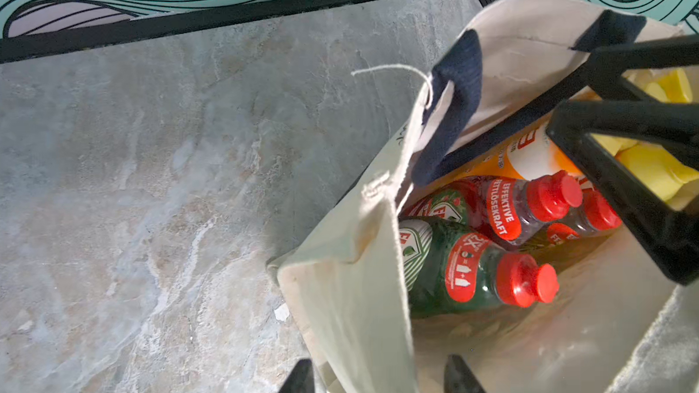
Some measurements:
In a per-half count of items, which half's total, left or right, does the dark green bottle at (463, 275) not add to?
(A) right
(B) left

B

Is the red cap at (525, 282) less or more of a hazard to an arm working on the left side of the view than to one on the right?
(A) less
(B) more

A

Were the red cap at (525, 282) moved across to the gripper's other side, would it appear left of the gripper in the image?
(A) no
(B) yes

B

